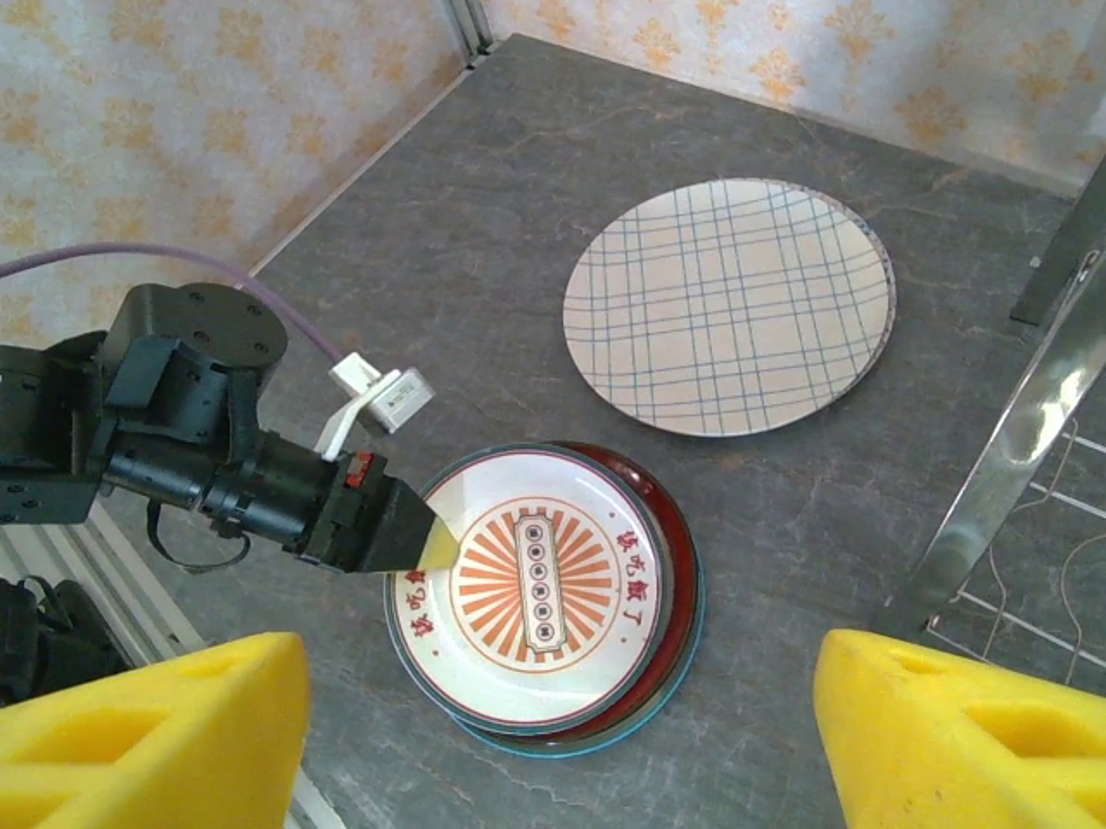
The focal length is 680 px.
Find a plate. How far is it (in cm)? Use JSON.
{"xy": [731, 303], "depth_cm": 54.5}
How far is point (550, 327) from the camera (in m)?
0.60
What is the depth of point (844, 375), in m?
0.48
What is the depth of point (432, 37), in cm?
84.3
